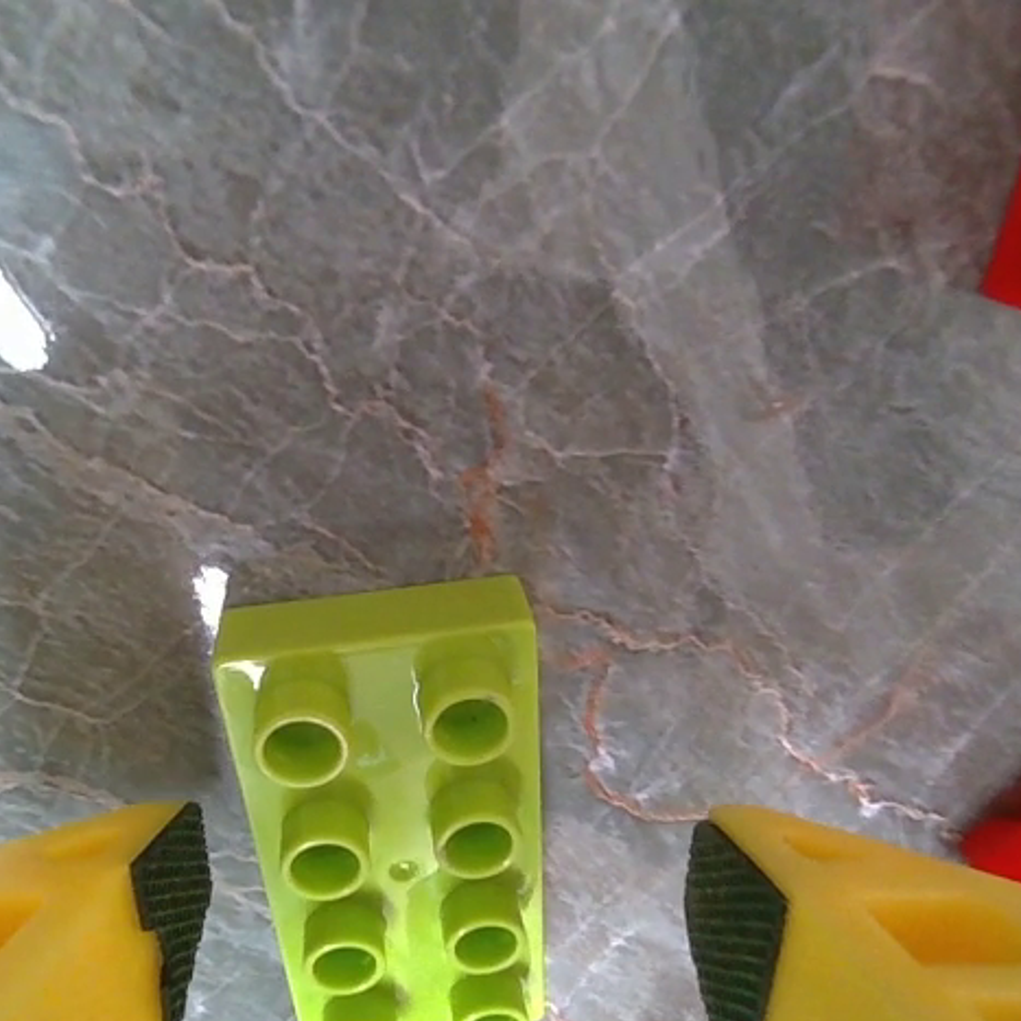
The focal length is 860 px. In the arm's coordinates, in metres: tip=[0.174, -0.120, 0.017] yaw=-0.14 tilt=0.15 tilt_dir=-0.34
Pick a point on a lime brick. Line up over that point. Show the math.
Lime brick: at (392, 810)
Spot straight below the gripper: (446, 845)
Error right in the picture ≈ -0.005 m
Error up in the picture ≈ 0.006 m
Picture right, in the arm's axes = (cos(yaw), sin(yaw)) = (cos(-0.14), sin(-0.14)) = (0.990, -0.140)
Picture up, in the arm's axes = (-sin(yaw), cos(yaw)) = (0.140, 0.990)
Move = error right × picture right + error up × picture up = -0.005 × (0.990, -0.140) + 0.006 × (0.140, 0.990) = (-0.004, 0.007) m
Goal = tip + move = (0.174, -0.120) + (-0.004, 0.007) = (0.170, -0.113) m
Length of the move = √((-0.004)² + 0.007²) = 0.008 m
Lined up before moving (within 0.02 m)? 0.008 < 0.02, so yes
